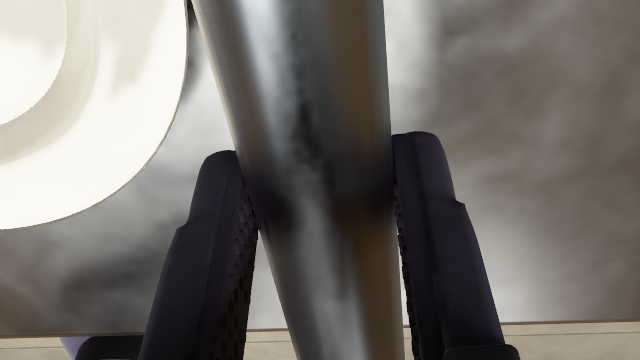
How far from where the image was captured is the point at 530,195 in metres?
0.281

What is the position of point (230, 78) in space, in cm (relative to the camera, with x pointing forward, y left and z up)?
(9.4, 1.5, 1.7)

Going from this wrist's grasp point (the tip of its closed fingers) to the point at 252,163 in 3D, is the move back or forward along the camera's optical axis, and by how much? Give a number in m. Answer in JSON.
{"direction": "back", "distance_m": 0.024}

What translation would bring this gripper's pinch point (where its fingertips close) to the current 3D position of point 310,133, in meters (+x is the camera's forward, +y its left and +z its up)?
(-0.034, 0.002, 0.005)

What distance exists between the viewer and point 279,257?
124 mm

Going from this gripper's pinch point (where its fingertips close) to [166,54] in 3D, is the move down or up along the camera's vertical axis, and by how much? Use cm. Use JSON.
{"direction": "up", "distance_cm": 4.4}

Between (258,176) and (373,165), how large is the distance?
22 millimetres

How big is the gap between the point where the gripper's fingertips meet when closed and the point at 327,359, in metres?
0.050

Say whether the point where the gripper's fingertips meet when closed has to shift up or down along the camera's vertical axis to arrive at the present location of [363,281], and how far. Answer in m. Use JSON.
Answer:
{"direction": "down", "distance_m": 0.025}

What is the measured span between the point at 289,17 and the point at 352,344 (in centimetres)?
8.6

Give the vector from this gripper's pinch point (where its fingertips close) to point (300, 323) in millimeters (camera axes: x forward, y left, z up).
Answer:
(9, 5, -37)

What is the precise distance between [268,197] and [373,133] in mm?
24

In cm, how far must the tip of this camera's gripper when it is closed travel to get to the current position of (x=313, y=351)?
4.8

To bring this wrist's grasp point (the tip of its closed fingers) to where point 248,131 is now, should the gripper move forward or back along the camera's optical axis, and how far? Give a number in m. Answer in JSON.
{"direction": "back", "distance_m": 0.030}

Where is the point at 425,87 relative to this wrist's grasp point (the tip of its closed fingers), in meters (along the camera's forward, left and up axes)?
(0.110, -0.044, 0.036)

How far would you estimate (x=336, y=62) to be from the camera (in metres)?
0.089

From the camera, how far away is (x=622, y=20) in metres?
0.220

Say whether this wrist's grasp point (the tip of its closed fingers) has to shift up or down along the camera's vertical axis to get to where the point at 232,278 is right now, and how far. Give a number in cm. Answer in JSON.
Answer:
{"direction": "down", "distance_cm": 2.0}

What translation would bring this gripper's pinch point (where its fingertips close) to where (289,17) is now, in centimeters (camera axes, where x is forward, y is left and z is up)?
(-4.8, 0.5, 2.1)

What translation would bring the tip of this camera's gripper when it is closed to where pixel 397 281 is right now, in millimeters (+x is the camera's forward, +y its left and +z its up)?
(8, -18, -27)
